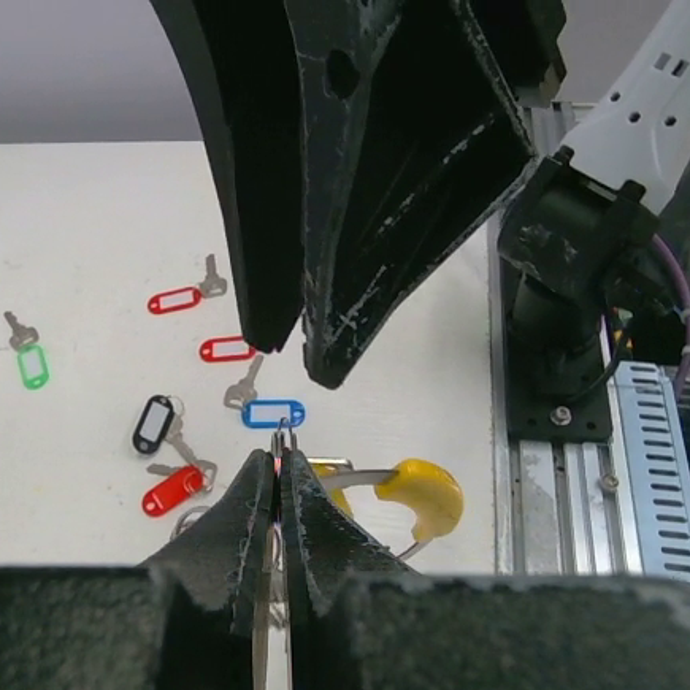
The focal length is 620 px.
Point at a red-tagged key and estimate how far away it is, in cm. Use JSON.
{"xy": [183, 483], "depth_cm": 44.8}
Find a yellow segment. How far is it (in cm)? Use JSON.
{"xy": [424, 487], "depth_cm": 17.0}
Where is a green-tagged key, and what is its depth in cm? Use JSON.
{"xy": [32, 364], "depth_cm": 53.3}
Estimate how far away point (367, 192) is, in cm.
14.4
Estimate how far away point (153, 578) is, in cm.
3.4
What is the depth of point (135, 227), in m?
0.615
